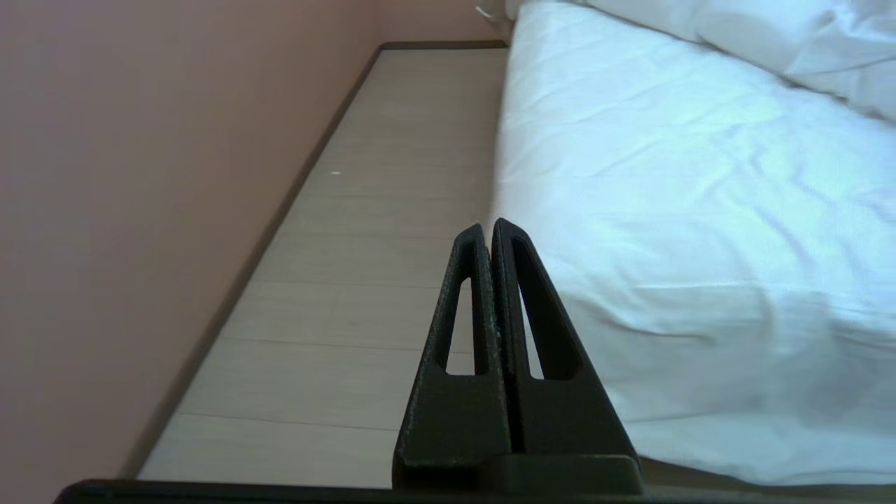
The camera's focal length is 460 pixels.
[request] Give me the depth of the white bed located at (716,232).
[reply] 0.478 m
